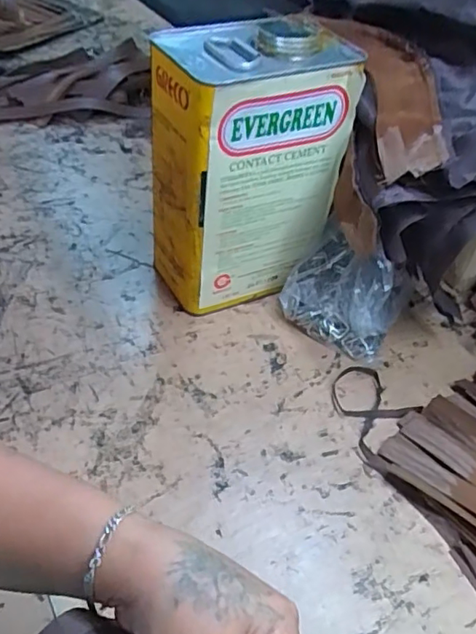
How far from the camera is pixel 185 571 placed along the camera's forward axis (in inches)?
8.52

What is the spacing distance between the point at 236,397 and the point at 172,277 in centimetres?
15.2

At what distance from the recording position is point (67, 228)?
0.654m

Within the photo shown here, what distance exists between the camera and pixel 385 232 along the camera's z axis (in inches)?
18.00

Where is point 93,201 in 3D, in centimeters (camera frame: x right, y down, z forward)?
(-18.2, -14.2, 70.2)

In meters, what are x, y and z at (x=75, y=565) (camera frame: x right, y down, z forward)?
(-0.069, 0.106, 0.220)

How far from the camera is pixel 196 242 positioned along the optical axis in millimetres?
512

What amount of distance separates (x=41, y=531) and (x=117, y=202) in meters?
0.538

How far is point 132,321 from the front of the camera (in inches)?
21.78

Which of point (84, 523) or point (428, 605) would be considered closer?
point (84, 523)

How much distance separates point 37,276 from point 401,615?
0.468m

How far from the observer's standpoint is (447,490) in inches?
17.30

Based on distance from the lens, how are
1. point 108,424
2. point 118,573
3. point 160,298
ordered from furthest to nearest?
point 160,298
point 108,424
point 118,573

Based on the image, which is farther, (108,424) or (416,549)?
(108,424)

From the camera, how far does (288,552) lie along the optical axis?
396mm

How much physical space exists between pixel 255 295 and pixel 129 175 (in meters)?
0.282

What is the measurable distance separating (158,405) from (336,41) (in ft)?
1.125

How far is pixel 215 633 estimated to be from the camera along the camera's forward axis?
203mm

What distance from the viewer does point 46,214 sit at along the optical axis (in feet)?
2.195

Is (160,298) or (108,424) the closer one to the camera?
(108,424)

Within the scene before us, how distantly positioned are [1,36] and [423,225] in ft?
2.932

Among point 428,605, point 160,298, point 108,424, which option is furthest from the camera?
point 160,298

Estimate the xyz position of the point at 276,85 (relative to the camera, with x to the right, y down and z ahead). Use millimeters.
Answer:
(28, -173, 445)
